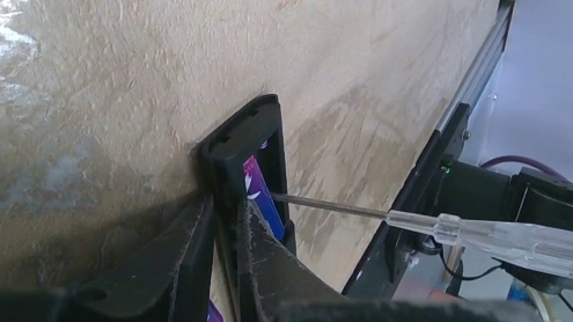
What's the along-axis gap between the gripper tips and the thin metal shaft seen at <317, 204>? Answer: ~2.6 cm
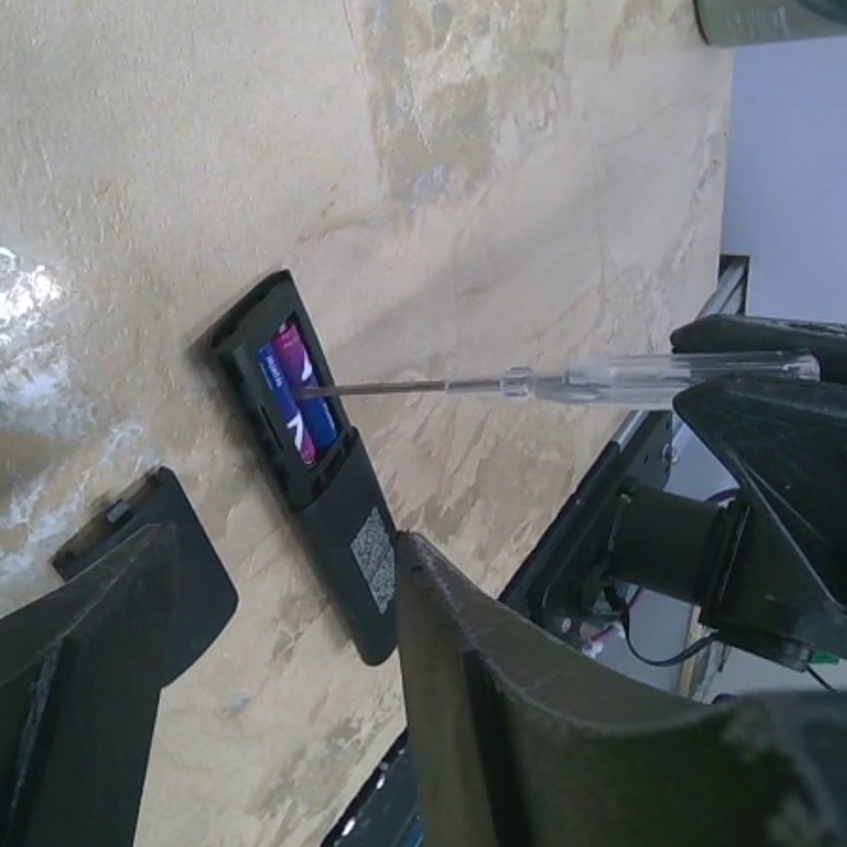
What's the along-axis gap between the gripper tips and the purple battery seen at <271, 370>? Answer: ~6.8 cm
